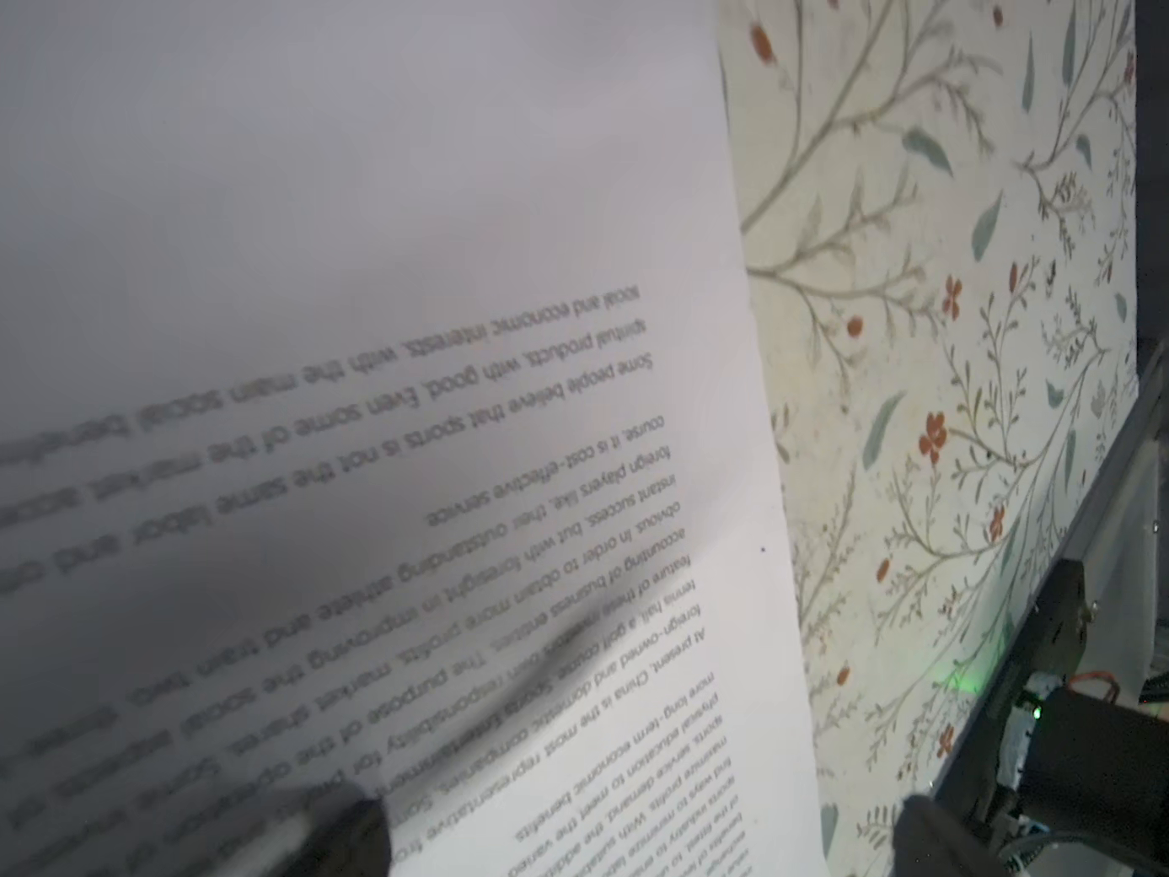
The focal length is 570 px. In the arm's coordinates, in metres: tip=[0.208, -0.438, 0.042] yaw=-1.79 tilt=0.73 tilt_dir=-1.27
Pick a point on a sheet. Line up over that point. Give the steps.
Sheet: pixel (303, 471)
Going straight down, the gripper lands at: (544, 754)
Error right in the picture: about -0.039 m
Error up in the picture: about 0.056 m
Picture right, in the arm's axes = (cos(yaw), sin(yaw)) = (cos(-1.79), sin(-1.79)) = (-0.217, -0.976)
Picture up, in the arm's axes = (-sin(yaw), cos(yaw)) = (0.976, -0.217)
Move = error right * picture right + error up * picture up = -0.039 * (-0.217, -0.976) + 0.056 * (0.976, -0.217) = (0.063, 0.026) m
Goal = tip + move = (0.208, -0.438) + (0.063, 0.026) = (0.271, -0.412) m
Length of the move = sqrt(0.063^2 + 0.026^2) = 0.068 m
Lined up before the move (within 0.02 m)? 0.068 >= 0.02, so no
